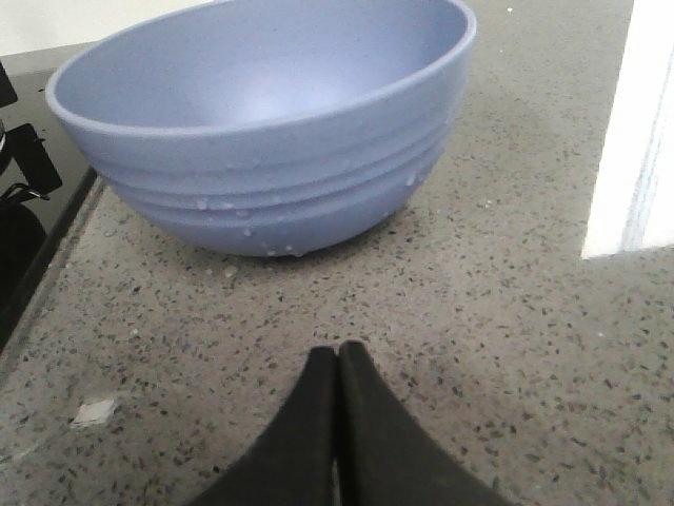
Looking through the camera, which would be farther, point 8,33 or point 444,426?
point 8,33

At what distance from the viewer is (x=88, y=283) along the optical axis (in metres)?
0.207

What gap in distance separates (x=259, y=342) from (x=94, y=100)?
0.375ft

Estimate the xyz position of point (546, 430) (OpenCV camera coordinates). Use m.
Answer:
(0.053, 0.049, 0.136)

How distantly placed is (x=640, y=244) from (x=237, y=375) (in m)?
0.149

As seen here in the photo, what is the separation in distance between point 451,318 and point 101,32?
49.6cm

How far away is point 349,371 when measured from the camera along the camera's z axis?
0.320 ft

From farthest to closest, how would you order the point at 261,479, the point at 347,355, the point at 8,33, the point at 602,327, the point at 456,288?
the point at 8,33
the point at 456,288
the point at 602,327
the point at 347,355
the point at 261,479

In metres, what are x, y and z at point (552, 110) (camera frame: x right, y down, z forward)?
(0.114, -0.071, 0.280)

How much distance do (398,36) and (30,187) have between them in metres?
0.200

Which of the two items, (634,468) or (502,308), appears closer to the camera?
(634,468)

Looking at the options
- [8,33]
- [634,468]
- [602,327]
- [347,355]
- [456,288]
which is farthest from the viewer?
[8,33]

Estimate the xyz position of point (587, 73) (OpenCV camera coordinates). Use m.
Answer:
(0.148, -0.102, 0.313)

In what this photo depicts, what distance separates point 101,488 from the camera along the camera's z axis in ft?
0.450

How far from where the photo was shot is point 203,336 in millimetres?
176

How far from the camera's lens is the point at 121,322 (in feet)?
0.613

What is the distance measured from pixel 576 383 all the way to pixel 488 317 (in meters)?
0.033

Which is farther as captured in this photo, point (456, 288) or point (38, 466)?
point (456, 288)

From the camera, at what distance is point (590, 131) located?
0.257 meters

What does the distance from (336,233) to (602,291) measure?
90 mm

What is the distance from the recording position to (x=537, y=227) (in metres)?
0.203

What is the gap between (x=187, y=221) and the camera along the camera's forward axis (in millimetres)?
159

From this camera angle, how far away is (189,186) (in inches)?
5.66
